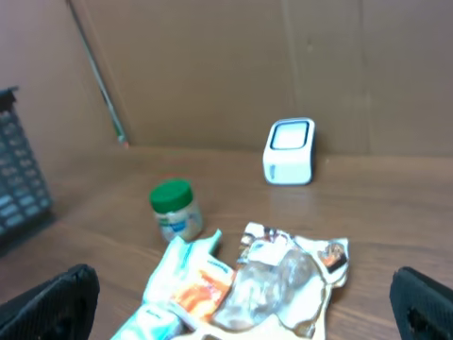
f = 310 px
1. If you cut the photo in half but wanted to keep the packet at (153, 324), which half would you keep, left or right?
left
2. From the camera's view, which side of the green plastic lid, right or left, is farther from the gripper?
left
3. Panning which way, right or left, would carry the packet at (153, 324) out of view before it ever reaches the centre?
right
